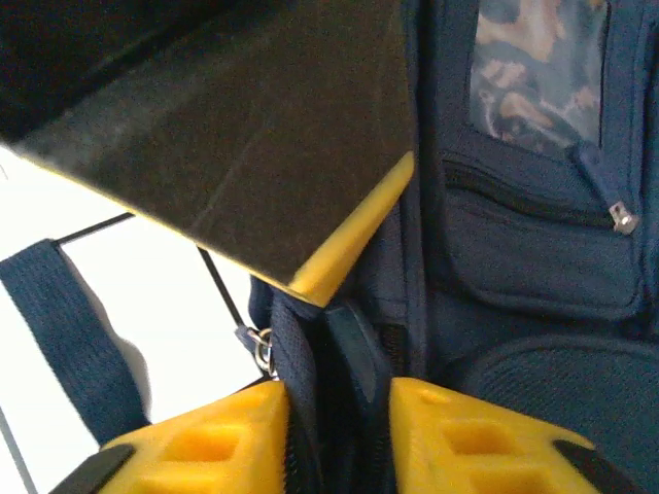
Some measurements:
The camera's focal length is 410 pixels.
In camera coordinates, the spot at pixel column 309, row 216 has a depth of 63 millimeters.
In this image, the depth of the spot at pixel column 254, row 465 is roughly 61 millimeters.
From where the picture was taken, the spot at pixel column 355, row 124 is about 64 millimeters away.
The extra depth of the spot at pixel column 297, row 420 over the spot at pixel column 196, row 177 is 34 millimeters.
